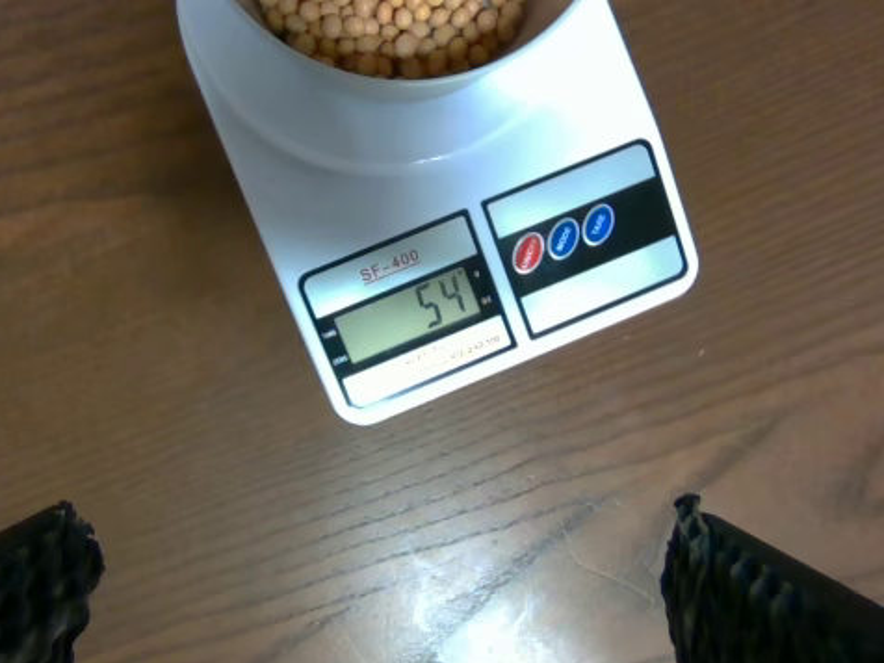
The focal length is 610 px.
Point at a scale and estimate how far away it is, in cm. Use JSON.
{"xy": [467, 212], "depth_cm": 22.2}
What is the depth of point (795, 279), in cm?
24.8
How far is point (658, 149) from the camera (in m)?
0.22
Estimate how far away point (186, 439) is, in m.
0.24
